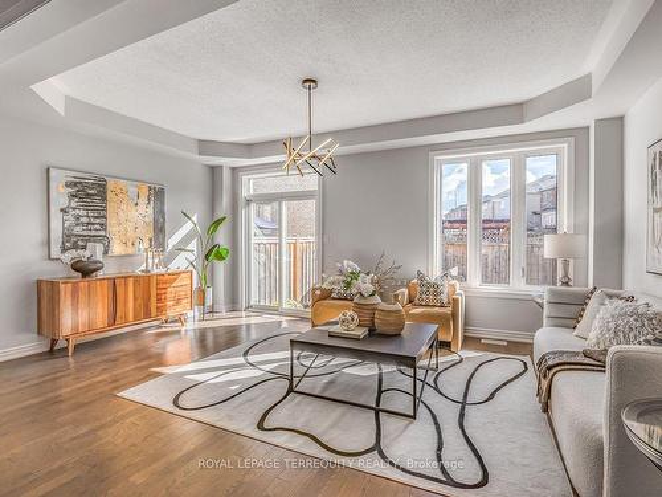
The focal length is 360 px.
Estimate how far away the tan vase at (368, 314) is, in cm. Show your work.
Edges: (371, 295), (371, 329)
Actual size ~ 28.6 cm
Size in the image = 329 - 295 = 34 px
Depth = focal length * actual size / size in the image = 360 * 28.6 / 34 = 302.8 cm
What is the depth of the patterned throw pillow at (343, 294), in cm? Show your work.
Edges: (331, 293), (353, 295)
Actual size ~ 30.0 cm
Size in the image = sqrt((353 - 331)**2 + (295 - 293)**2) = 22 px
Depth = focal length * actual size / size in the image = 360 * 30.0 / 22 = 490.9 cm
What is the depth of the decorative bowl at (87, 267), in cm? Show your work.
Edges: (71, 268), (104, 264)
Actual size ~ 38.7 cm
Size in the image = sqrt((104 - 71)**2 + (268 - 264)**2) = 33 px
Depth = focal length * actual size / size in the image = 360 * 38.7 / 33 = 422.2 cm
